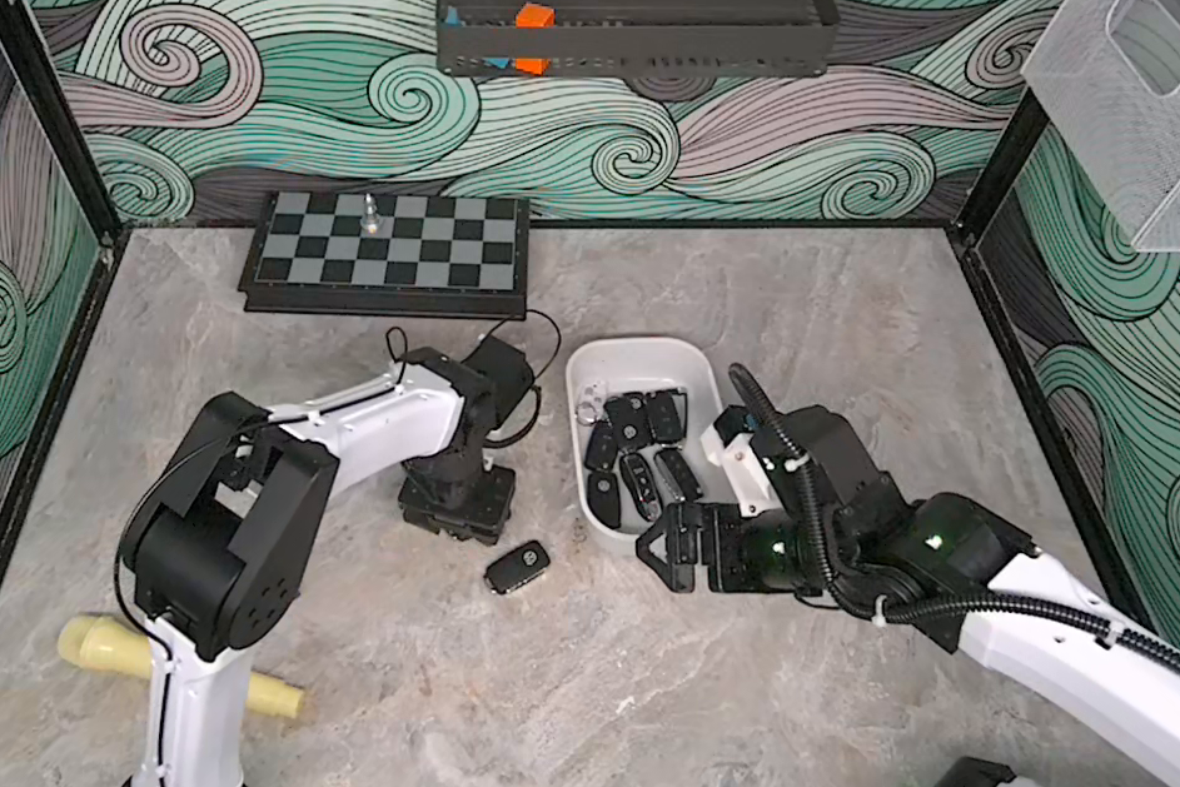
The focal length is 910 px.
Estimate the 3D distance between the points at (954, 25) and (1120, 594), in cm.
64.2
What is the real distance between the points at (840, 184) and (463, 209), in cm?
51.4
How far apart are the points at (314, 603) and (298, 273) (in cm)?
40.9
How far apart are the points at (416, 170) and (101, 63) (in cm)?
40.0
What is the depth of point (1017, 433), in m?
1.030
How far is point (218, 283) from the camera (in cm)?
117.6
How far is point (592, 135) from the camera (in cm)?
118.0
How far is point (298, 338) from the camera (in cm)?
111.6
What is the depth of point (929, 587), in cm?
53.1
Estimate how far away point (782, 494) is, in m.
0.615
